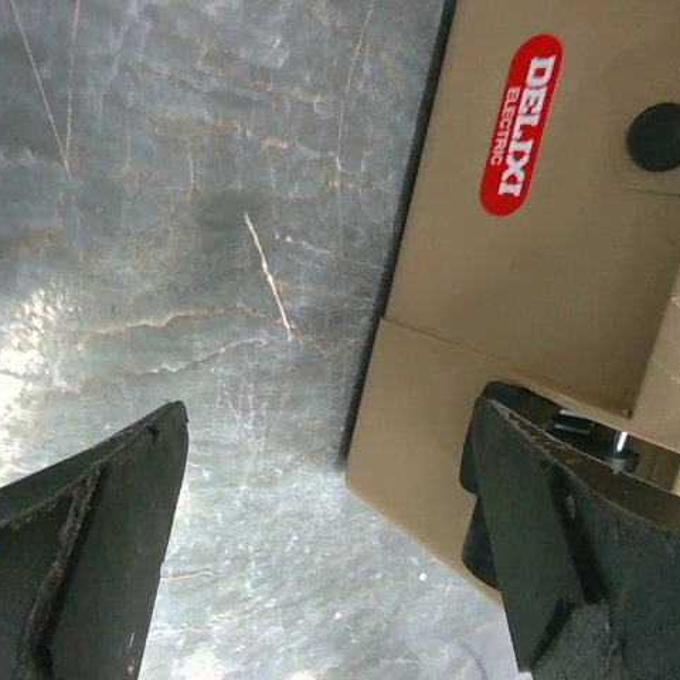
<question>What's the span of the toolbox label along its longest direction? Reply in plain English.</question>
<answer>It's about 78 millimetres long.</answer>
<question>In this picture, how far from the camera is the toolbox label? Reply in plain English.</question>
<answer>Estimated at 242 millimetres.</answer>
